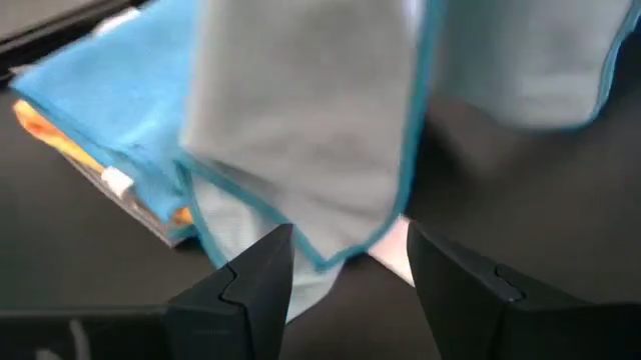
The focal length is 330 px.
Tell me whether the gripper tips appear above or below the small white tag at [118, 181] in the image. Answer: Below.
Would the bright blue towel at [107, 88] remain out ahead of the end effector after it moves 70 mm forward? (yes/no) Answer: Yes.
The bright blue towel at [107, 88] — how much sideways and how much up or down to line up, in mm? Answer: Left by 157 mm; up by 41 mm.
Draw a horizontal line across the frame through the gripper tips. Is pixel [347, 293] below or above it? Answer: Below.
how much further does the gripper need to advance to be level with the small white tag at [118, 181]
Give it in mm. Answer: 86 mm.
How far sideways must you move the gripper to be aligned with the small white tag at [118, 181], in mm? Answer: Left by 134 mm.
